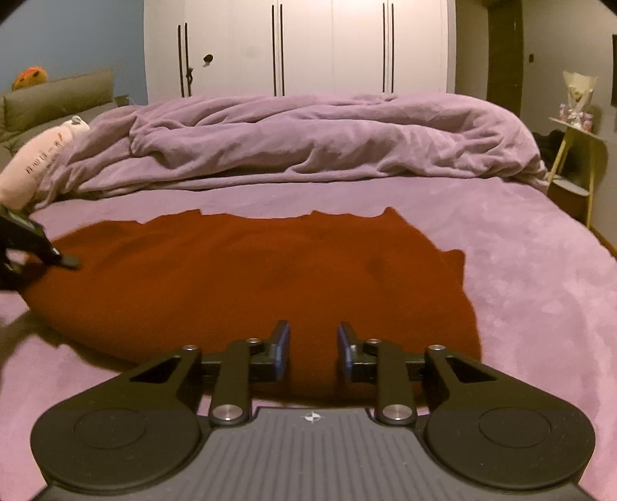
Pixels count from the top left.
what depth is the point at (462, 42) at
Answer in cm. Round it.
Around 244 centimeters
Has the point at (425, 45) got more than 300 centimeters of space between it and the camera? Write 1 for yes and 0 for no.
0
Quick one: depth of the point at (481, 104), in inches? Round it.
Around 23 inches
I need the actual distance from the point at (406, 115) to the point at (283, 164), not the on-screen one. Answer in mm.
Around 333 millimeters
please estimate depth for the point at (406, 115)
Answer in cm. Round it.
Around 61 centimeters
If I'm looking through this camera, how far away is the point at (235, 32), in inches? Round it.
Around 65 inches
